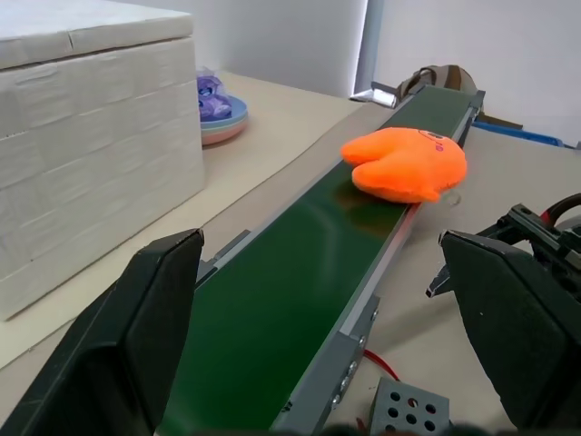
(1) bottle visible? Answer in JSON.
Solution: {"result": false}
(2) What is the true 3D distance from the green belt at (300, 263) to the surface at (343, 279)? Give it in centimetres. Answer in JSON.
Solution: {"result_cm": 3.0}
